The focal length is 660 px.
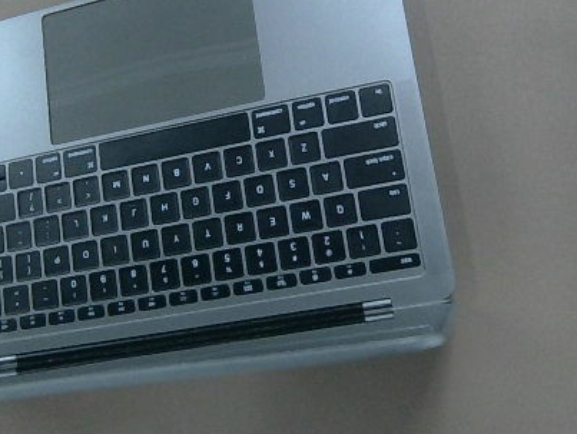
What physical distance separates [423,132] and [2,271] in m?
0.260

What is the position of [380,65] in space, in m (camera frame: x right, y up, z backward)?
(0.050, 0.083, -0.355)

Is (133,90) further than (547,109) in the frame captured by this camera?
Yes

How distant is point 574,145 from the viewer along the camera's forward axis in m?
0.335

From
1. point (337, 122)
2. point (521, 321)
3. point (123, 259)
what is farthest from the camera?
point (123, 259)

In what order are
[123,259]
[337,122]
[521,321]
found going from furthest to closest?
[123,259], [337,122], [521,321]

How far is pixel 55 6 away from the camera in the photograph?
1.354 ft

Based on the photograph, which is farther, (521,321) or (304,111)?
(304,111)

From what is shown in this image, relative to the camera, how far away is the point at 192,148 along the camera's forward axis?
0.378 meters

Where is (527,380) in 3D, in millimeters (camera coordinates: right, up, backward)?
(120, -82, -333)

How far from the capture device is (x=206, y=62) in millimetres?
381

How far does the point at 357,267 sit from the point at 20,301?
20.1cm

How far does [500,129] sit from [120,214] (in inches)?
8.56

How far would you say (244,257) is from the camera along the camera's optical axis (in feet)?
1.201

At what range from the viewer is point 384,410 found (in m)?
0.350

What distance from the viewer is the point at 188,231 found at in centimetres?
37.5

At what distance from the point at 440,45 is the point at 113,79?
19.2 centimetres

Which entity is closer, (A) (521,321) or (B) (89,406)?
(A) (521,321)

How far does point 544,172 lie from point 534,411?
12.0cm

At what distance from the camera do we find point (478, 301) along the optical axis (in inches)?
13.43

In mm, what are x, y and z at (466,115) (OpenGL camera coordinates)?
(95, 55, -350)

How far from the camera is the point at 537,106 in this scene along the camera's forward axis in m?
0.341

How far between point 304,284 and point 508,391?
117 millimetres
